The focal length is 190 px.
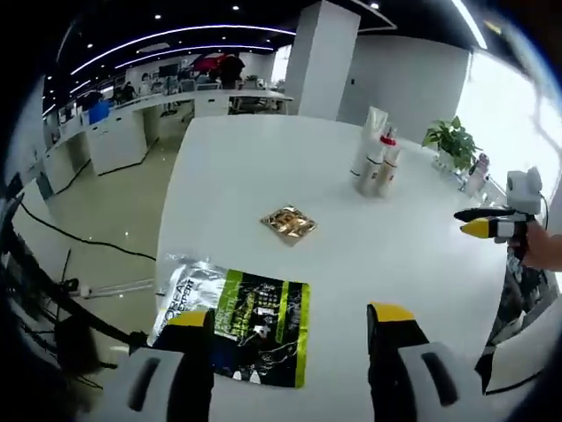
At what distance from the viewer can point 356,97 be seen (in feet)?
9.114

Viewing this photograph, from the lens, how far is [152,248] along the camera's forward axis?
3.440 feet

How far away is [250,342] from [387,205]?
372mm

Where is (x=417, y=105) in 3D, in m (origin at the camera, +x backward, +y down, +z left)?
(-1.834, -1.576, -1.913)

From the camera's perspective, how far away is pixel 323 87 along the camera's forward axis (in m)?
2.255

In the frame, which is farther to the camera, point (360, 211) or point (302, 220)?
point (360, 211)

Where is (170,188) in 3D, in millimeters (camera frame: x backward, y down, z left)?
(-316, -47, 213)

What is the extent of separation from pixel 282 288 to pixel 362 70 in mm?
3783

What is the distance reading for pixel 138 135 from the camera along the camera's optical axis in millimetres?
1722

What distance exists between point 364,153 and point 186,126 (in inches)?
150.04

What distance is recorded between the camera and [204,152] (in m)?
0.452

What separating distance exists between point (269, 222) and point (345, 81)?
9.784 ft

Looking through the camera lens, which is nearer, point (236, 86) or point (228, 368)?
point (228, 368)

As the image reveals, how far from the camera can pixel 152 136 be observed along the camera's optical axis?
7.646 feet

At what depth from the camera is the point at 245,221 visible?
0.274 meters

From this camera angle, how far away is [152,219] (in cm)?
124.0

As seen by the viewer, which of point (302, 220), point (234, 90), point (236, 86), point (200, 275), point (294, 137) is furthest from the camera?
point (236, 86)

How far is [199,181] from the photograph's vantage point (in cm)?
34.2

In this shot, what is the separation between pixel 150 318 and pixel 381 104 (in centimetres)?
372.9

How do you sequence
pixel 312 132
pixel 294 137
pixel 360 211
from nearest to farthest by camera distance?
pixel 360 211, pixel 294 137, pixel 312 132

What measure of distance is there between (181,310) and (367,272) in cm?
23.4

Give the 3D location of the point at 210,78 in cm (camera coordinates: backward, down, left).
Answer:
(-273.3, -254.8, 135.9)

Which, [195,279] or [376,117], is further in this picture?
[376,117]
